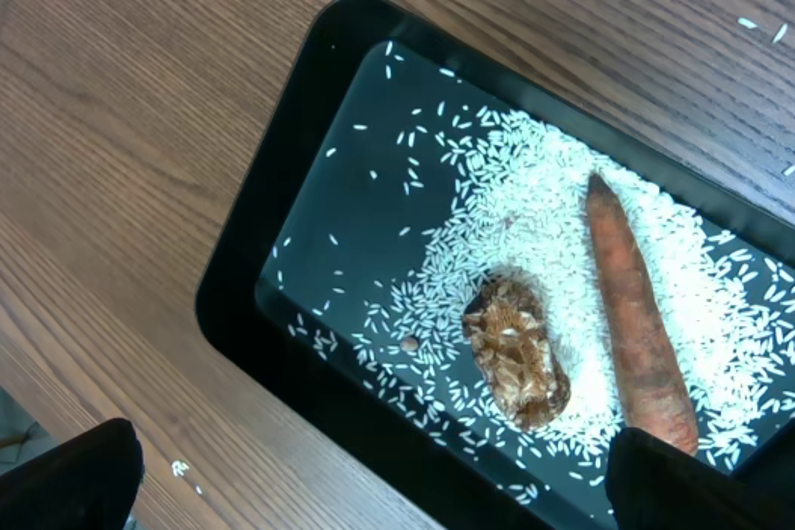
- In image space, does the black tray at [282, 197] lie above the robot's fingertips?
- yes
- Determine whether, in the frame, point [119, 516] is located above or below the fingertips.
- below
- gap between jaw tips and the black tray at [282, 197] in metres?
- 0.187 m
